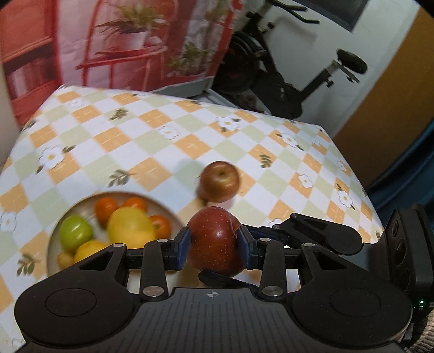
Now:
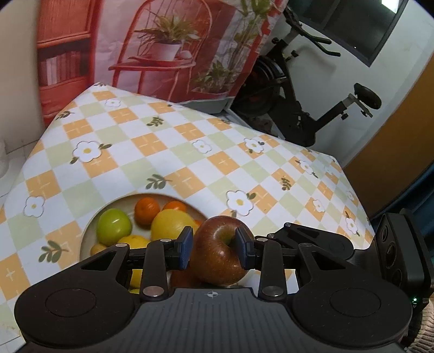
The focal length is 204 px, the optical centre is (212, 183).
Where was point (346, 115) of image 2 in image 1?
[331, 83]
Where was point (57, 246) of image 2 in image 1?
[31, 258]
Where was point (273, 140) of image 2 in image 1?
[251, 115]
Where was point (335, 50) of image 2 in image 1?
[314, 18]
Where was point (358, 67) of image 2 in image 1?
[339, 32]
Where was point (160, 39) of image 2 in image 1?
[125, 29]
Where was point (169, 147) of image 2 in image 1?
[133, 139]
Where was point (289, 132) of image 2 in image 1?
[274, 105]
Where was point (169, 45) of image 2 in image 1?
[135, 34]
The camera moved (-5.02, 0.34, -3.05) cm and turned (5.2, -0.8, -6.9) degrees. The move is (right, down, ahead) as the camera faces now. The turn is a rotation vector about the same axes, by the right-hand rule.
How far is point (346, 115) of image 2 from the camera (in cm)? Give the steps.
Same point in image 1: (331, 83)
Lens distortion: too large to triangulate
Depth by eye ≈ 101.9 cm
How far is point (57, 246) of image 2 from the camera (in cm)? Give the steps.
Same point in image 1: (31, 258)
Lens distortion: too large to triangulate
Depth by eye ≈ 20.4 cm
